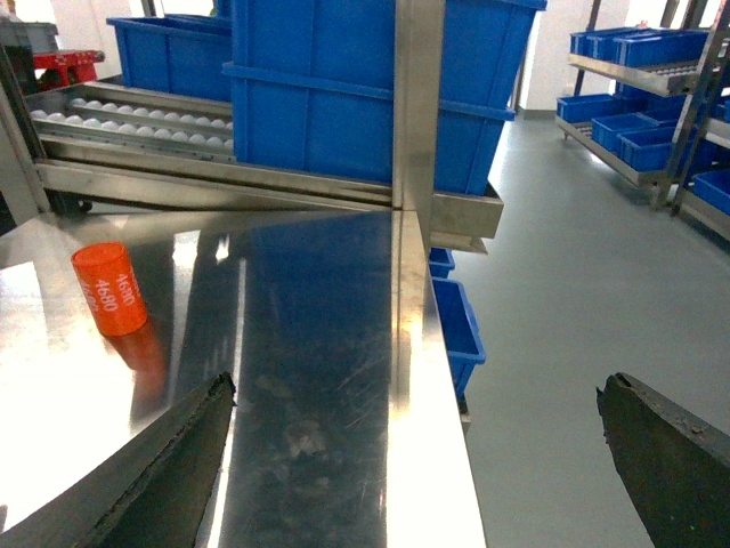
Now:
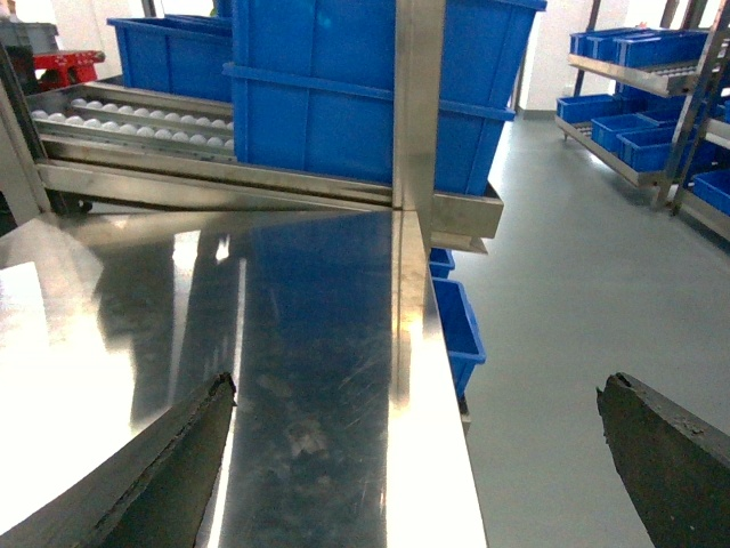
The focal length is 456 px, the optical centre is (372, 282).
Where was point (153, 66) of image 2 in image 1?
[153, 66]
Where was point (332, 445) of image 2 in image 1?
[331, 446]
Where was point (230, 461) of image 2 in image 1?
[230, 462]
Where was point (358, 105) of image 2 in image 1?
[358, 105]
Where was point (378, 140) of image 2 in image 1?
[377, 140]
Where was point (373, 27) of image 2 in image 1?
[373, 27]
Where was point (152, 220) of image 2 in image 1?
[151, 220]
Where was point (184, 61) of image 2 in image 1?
[183, 60]
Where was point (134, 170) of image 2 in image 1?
[133, 170]
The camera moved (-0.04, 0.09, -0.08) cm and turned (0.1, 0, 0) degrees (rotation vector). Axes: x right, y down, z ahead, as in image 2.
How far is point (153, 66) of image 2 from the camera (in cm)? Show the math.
Match in image 1: (153, 66)
Lens distortion: small
Corrected for the turn = (153, 66) rotated by (-0.1, 0, 0) degrees = (153, 67)
Disparity in y = 67 - 66 = 1 px, too small to triangulate
Depth: about 114.4 cm
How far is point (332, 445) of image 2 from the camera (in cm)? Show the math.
Match in image 1: (331, 446)
Lens distortion: small
Corrected for the turn = (331, 446) rotated by (-0.1, 0, 0) degrees = (331, 447)
Disparity in y = 447 - 445 = 2 px, too small to triangulate
Depth: about 33.6 cm
